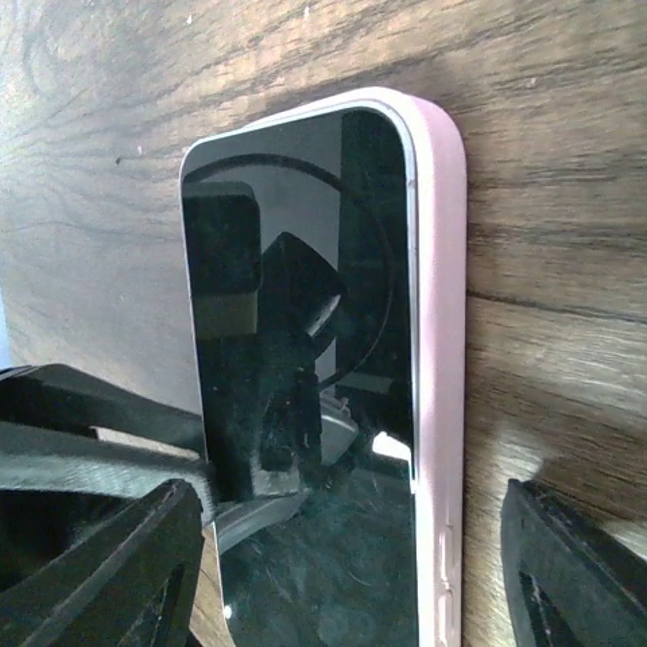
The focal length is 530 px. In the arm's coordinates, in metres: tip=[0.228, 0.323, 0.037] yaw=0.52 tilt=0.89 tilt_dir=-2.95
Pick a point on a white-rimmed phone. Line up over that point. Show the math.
White-rimmed phone: pixel (324, 209)
Going straight down, the gripper lands at: (391, 495)
Offset right in the picture: about -0.016 m
Offset up in the picture: about 0.054 m
Picture right, in the arm's axes = (cos(yaw), sin(yaw)) = (cos(0.52), sin(0.52)) = (0.868, 0.497)
Picture up, in the arm's axes = (-sin(yaw), cos(yaw)) = (-0.497, 0.868)
Move = offset right * picture right + offset up * picture up = -0.016 * (0.868, 0.497) + 0.054 * (-0.497, 0.868) = (-0.041, 0.039) m
New position = tip + move = (0.228, 0.323) + (-0.041, 0.039) = (0.187, 0.362) m
Distance to move = sqrt((-0.041)^2 + 0.039^2) = 0.057 m
Lined up to begin with (within 0.02 m)? 0.057 >= 0.02, so no
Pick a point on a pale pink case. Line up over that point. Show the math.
Pale pink case: pixel (432, 134)
Going straight down, the gripper lands at: (391, 495)
Offset right in the picture: about 0.006 m
Offset up in the picture: about 0.066 m
Picture right, in the arm's axes = (cos(yaw), sin(yaw)) = (cos(0.52), sin(0.52)) = (0.868, 0.497)
Picture up, in the arm's axes = (-sin(yaw), cos(yaw)) = (-0.497, 0.868)
Move = offset right * picture right + offset up * picture up = 0.006 * (0.868, 0.497) + 0.066 * (-0.497, 0.868) = (-0.028, 0.060) m
New position = tip + move = (0.228, 0.323) + (-0.028, 0.060) = (0.200, 0.383) m
Distance to move = sqrt((-0.028)^2 + 0.060^2) = 0.066 m
Lined up to begin with (within 0.02 m)? 0.066 >= 0.02, so no
